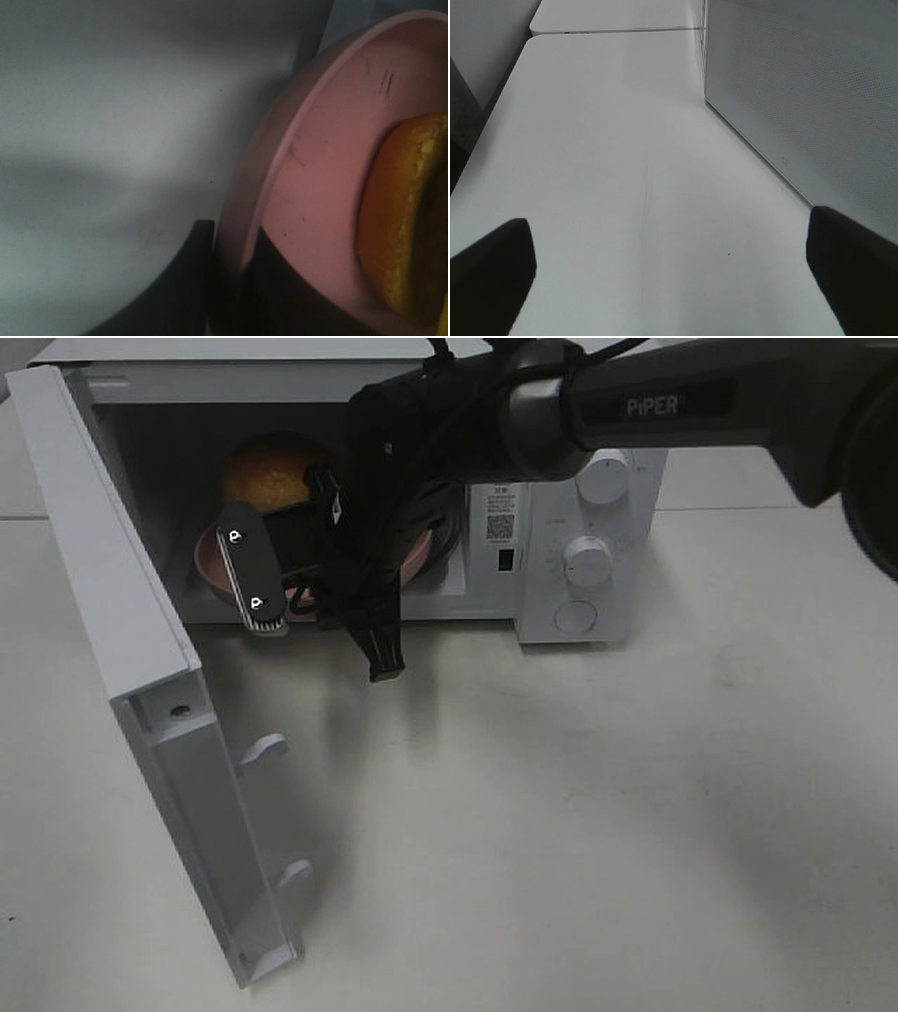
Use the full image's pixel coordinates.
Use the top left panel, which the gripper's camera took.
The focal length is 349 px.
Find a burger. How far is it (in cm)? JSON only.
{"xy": [402, 217], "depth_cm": 13.6}
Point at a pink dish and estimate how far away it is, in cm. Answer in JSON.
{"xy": [308, 175], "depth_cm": 13.5}
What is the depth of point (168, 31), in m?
0.175
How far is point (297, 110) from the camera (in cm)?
8.7
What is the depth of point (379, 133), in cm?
15.5
